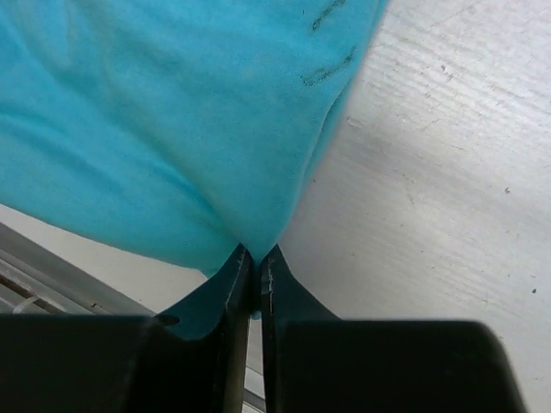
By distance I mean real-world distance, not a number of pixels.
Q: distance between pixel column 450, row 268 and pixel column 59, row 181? About 0.175 m.
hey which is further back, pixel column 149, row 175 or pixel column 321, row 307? It would be pixel column 149, row 175.
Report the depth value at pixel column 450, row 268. About 0.159 m from the camera.
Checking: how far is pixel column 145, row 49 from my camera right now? It's roughly 0.152 m from the lens.
